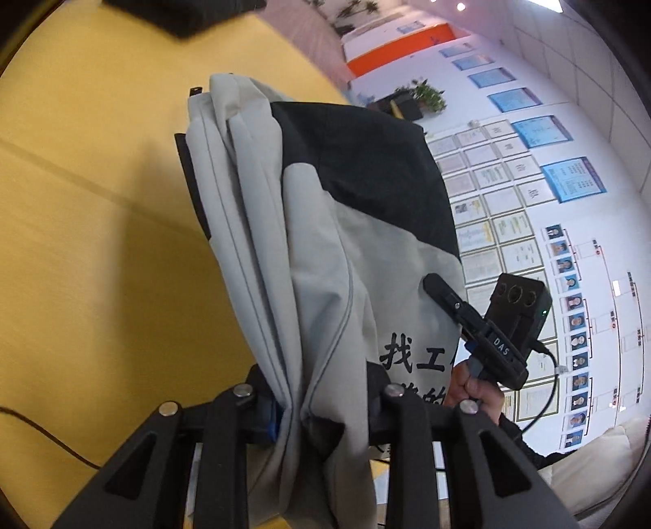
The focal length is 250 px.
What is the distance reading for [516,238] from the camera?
1.477m

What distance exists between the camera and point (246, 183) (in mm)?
88

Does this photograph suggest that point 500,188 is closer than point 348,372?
No

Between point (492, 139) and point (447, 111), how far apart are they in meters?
0.738

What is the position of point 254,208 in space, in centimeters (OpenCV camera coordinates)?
(-2.2, -2.6, 8.7)

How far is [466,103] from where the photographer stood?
6.545 feet

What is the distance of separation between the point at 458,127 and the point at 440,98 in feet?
1.570

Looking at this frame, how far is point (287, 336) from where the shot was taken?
3.19 inches

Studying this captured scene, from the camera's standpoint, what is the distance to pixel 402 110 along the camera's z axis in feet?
7.672

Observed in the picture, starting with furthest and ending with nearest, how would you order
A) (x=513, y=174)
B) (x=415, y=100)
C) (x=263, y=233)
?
(x=415, y=100) > (x=513, y=174) > (x=263, y=233)

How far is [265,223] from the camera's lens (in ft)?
0.284

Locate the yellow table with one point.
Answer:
(89, 243)

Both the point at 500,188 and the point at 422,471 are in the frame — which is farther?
the point at 500,188

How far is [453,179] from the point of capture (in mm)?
1961

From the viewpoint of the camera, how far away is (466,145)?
193.3 cm

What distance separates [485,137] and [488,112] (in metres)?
0.442

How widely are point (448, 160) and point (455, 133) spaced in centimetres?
41.6

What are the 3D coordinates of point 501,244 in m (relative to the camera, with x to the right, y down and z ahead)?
(1.451, -0.272, 1.558)
